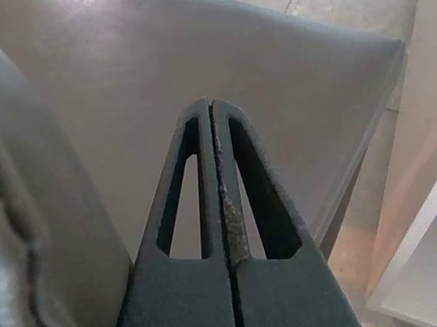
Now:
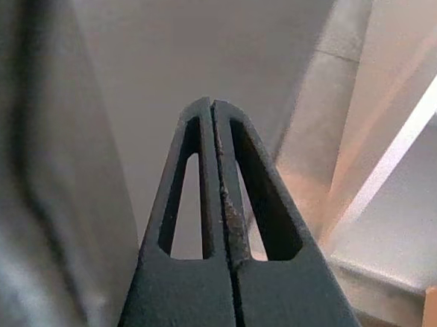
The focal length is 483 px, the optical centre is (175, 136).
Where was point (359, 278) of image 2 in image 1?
out of view
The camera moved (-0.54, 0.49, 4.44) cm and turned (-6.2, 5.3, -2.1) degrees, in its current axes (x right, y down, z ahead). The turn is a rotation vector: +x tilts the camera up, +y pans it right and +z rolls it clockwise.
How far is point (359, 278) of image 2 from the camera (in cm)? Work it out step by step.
Match in image 1: out of view, so can't triangulate
Estimated depth ~ 81.3 cm
